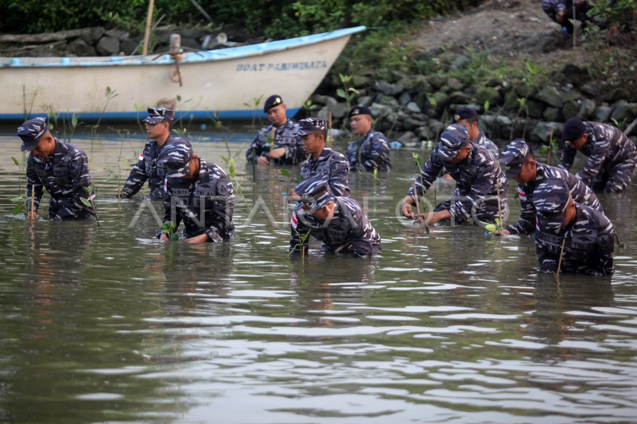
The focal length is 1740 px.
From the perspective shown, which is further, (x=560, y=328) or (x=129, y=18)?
(x=129, y=18)

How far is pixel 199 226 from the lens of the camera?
16750 millimetres

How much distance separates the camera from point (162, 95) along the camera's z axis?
1506 inches

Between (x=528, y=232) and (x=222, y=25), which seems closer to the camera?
(x=528, y=232)

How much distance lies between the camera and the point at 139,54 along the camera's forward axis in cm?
4153

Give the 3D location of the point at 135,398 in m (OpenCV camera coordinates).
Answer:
(-0.88, 0.90, 8.34)

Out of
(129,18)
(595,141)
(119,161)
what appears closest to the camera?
(595,141)

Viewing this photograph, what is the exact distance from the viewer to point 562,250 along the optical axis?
43.5 feet

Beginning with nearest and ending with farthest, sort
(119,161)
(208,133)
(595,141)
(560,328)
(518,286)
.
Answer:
(560,328) → (518,286) → (595,141) → (119,161) → (208,133)

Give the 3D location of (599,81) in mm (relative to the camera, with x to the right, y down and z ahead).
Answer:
(5725, -2665, 35500)

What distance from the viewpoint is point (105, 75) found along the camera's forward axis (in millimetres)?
37281

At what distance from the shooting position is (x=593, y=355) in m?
9.97

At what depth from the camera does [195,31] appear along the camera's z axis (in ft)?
151

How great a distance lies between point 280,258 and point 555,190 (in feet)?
11.1

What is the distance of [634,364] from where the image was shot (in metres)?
9.66

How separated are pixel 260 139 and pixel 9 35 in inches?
573

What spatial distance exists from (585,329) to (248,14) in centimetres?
3839

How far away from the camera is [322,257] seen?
15.5 meters

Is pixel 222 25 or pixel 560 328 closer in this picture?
pixel 560 328

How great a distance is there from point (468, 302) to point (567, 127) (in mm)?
10347

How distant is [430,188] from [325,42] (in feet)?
50.6

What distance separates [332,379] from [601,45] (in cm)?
2936

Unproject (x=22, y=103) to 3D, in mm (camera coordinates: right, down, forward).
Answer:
(-6193, -2277, 36406)
